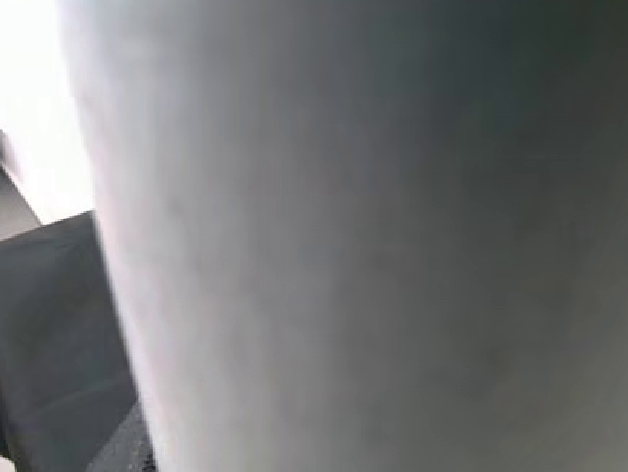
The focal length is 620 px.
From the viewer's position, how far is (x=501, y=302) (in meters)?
0.043

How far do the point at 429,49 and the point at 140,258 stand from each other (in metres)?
0.028

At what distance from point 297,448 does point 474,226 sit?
23 mm

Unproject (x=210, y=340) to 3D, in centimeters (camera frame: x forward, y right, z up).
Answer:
(4.9, -0.8, -0.8)

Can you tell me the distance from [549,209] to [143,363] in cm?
3.8

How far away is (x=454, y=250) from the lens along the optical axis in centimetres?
4.2

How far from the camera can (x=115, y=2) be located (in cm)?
4.0

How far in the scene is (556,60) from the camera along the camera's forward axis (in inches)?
1.49

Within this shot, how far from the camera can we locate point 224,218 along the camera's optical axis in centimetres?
4.4

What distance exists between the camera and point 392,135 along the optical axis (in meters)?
0.039

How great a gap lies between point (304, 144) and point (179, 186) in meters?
0.010

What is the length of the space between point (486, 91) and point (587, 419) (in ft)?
0.092

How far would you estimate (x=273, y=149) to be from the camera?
41 mm

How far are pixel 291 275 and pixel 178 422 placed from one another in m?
0.022

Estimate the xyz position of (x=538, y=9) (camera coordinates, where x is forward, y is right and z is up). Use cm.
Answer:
(3.7, 1.3, 1.3)

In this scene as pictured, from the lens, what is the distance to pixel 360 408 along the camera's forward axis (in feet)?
0.154

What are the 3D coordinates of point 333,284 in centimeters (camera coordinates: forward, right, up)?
(4.3, 0.1, -0.3)

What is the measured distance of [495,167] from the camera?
0.040m
